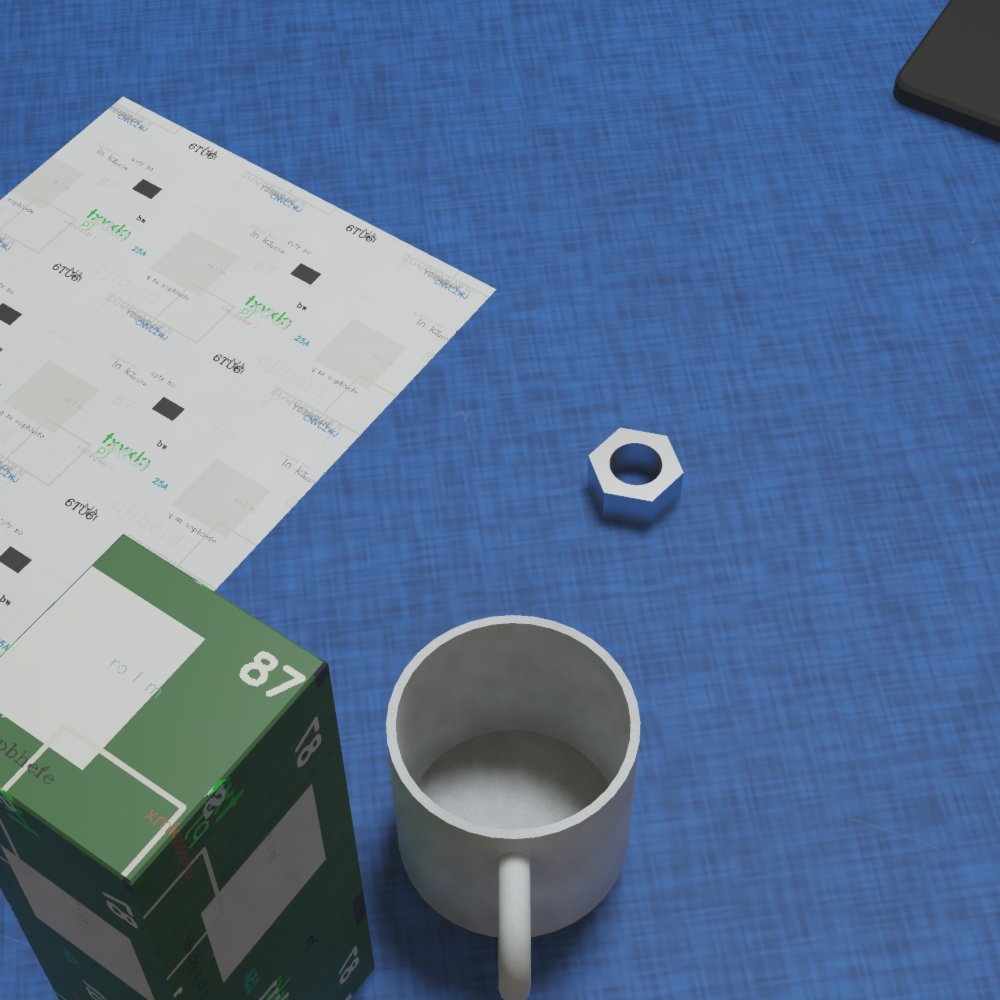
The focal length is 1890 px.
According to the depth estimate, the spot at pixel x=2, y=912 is 0.637 metres from the camera.
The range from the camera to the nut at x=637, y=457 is 0.738 metres.
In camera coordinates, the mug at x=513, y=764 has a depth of 0.664 metres.
